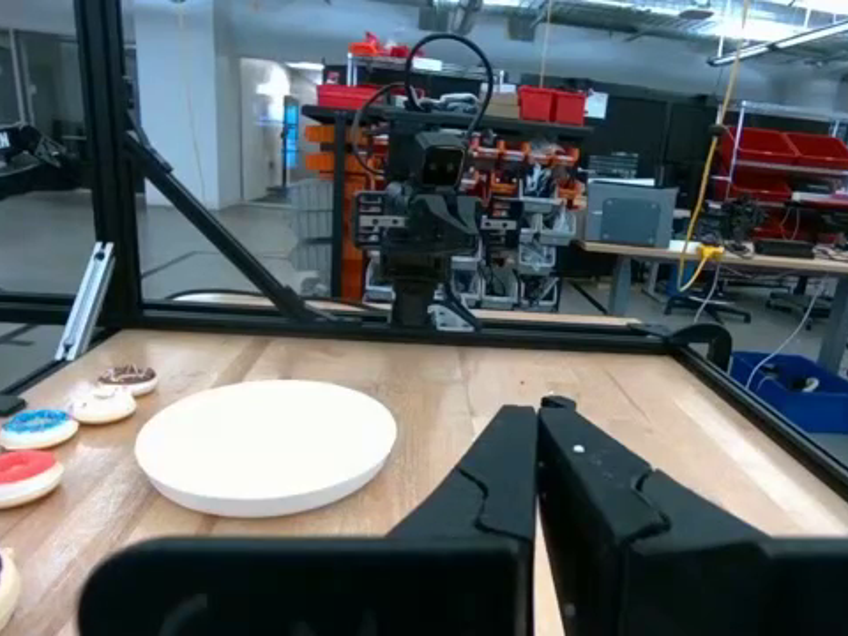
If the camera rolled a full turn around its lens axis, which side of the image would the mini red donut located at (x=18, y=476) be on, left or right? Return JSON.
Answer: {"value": "left"}
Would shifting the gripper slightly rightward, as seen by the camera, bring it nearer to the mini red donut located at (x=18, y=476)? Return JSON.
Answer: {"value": "no"}
